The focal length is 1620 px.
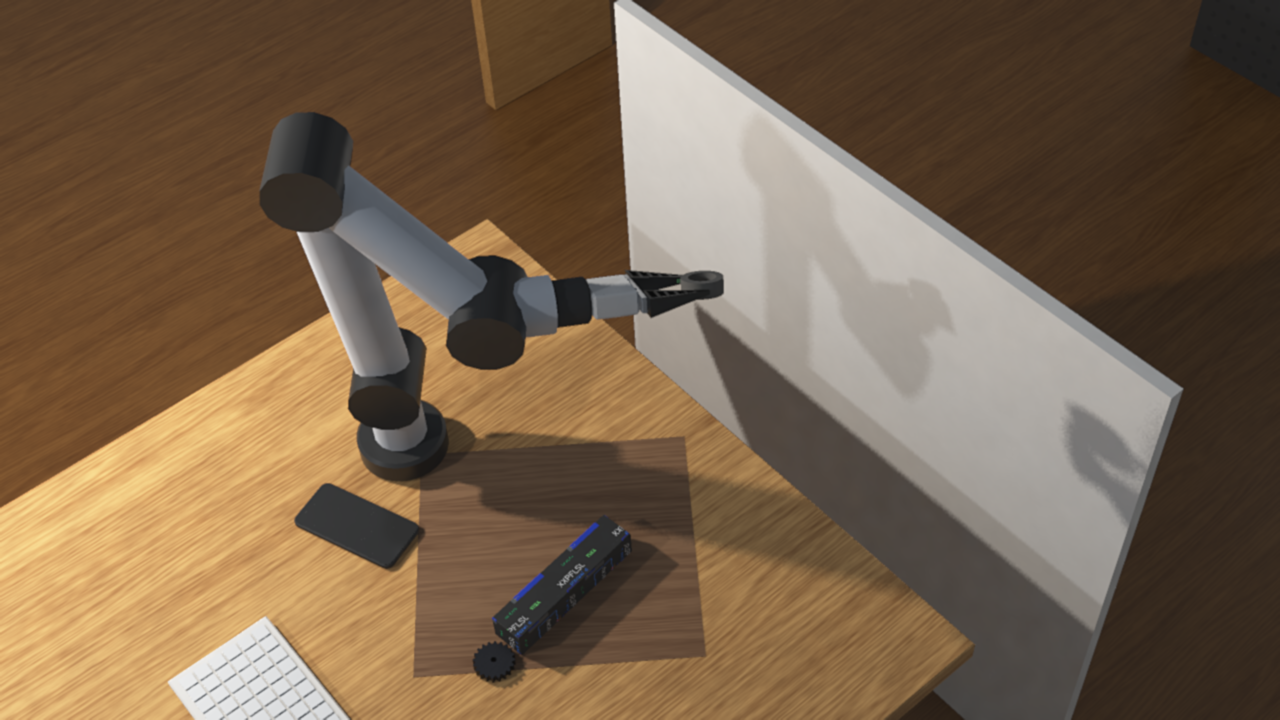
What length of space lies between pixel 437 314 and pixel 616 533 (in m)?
0.463

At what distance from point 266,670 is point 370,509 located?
9.52 inches

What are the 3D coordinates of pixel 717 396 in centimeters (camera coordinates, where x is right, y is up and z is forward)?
(12.6, -5.9, 263.8)

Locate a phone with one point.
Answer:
[357,525]

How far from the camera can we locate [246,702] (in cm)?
180.6

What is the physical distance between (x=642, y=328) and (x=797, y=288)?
1.714 ft

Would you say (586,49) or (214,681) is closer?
(214,681)

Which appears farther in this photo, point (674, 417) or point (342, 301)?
point (674, 417)

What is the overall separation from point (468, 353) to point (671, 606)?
391mm

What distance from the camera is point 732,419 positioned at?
2639 millimetres

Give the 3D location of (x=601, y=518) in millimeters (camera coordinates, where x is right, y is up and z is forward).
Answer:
(-46, -188, 1920)

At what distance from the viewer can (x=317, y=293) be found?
3199 mm

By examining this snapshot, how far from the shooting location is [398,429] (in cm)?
196.8

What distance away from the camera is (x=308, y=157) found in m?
1.644

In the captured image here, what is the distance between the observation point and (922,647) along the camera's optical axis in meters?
1.834

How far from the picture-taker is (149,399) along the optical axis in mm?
3039

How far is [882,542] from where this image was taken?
2.453 m

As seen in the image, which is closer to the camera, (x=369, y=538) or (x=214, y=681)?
(x=214, y=681)
